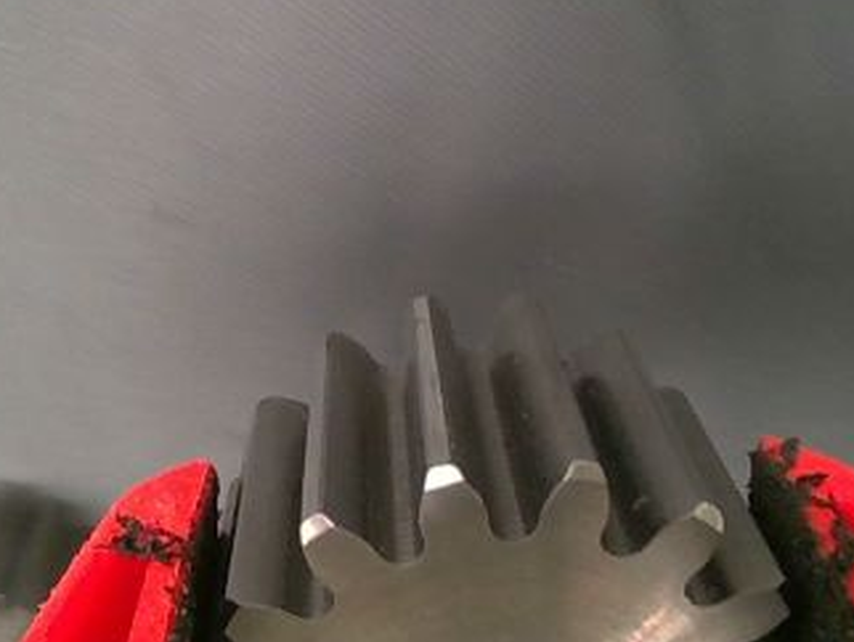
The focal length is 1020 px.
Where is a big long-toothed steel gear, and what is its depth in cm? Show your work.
Position in the image: (502, 579)
Edge pixels: (226, 579), (778, 579)
Apparent span = 778 - 226 = 552 px
Actual span ~ 4.2 cm
Depth = focal length * actual span / apparent span = 1020 * 4.2 / 552 = 7.8 cm
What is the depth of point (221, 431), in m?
0.17
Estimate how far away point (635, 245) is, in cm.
16.1
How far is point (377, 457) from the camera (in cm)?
8.4
